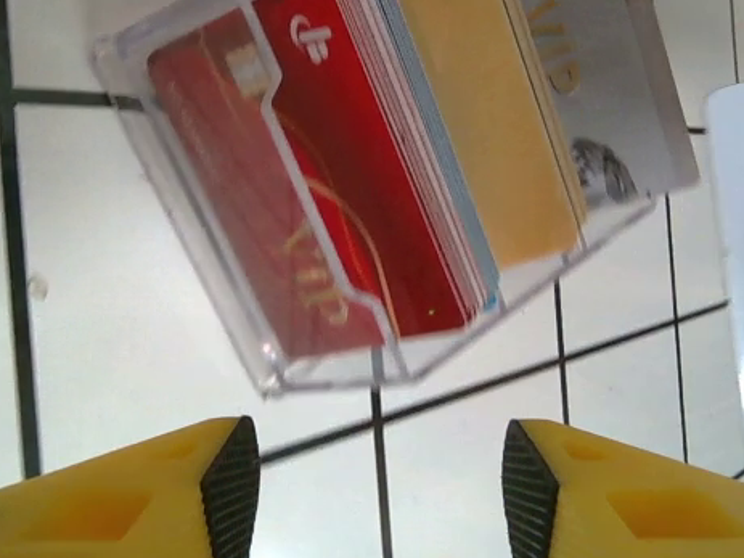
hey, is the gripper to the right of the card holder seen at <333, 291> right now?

yes

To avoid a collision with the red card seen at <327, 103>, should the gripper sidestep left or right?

right

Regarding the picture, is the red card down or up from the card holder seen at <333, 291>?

up

